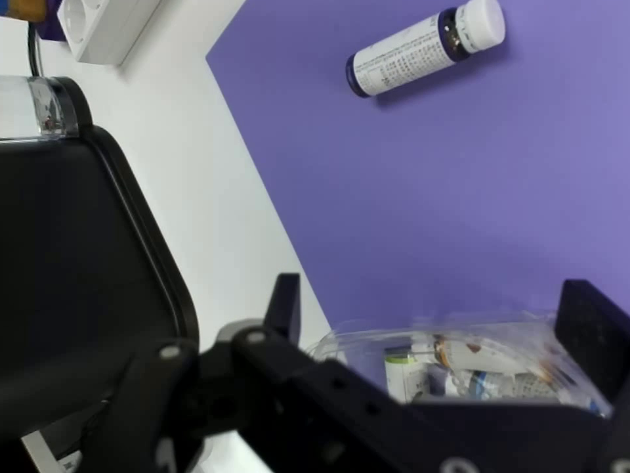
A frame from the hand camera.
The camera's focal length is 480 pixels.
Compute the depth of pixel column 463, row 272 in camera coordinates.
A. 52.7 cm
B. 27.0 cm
B

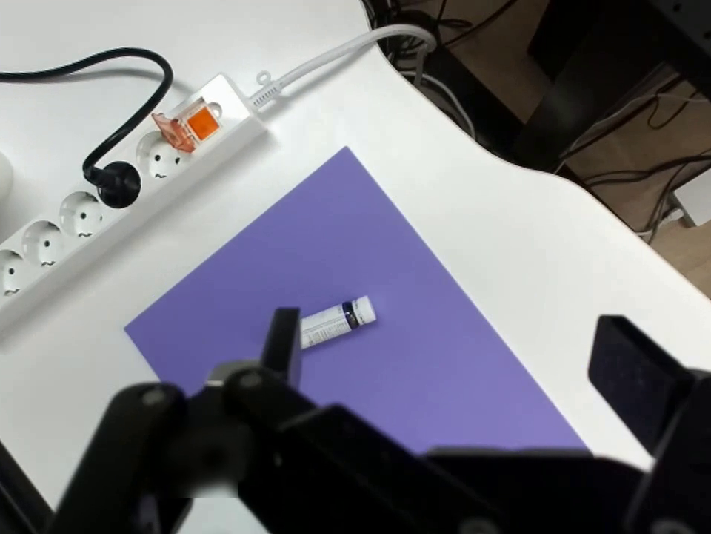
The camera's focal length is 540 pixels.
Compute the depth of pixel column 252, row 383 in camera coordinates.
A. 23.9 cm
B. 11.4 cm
B

